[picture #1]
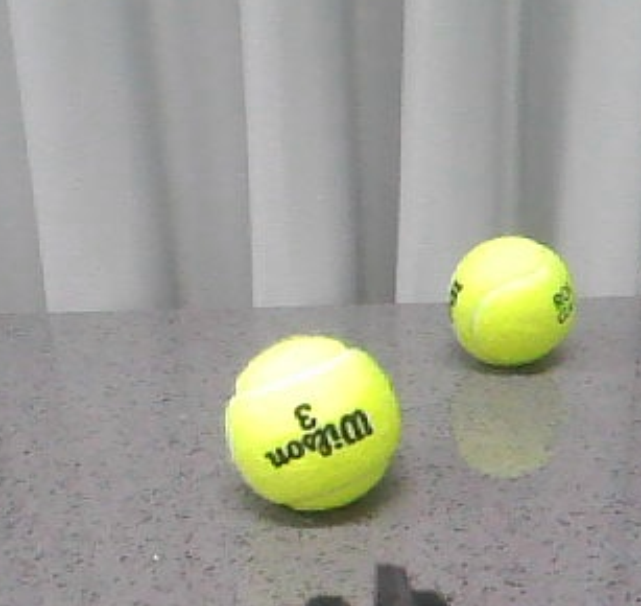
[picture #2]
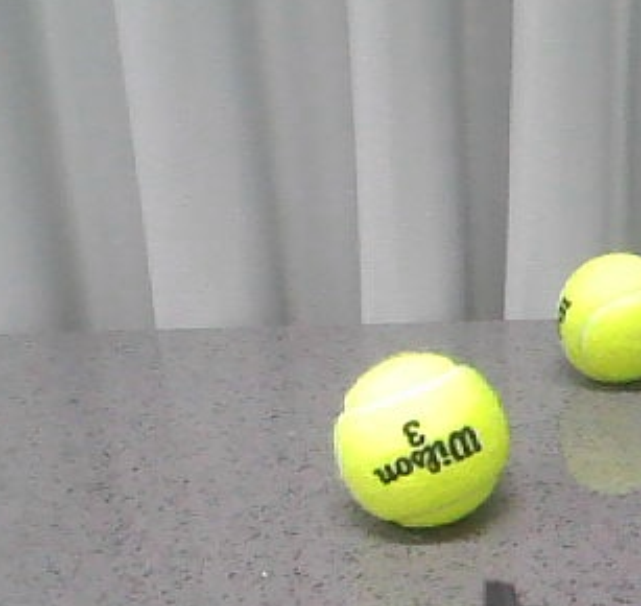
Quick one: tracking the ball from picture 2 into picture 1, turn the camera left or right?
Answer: Left.
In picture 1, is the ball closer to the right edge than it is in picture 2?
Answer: No.
